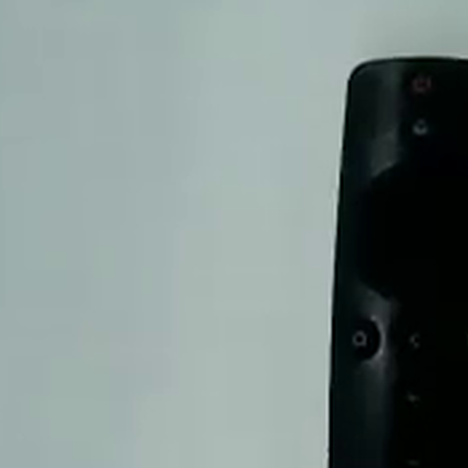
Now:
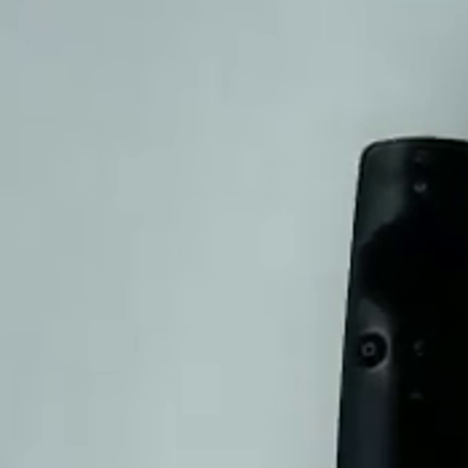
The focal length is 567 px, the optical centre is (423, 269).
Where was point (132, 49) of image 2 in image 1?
out of view
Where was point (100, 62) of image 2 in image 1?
out of view
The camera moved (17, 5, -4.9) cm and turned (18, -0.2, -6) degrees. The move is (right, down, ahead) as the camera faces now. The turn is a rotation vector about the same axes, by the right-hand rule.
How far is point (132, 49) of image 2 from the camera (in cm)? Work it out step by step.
Match in image 1: out of view, so can't triangulate
Depth by eye ≈ 23.2 cm
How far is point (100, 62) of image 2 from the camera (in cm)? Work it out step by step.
Match in image 1: out of view, so can't triangulate
Depth by eye ≈ 23.1 cm
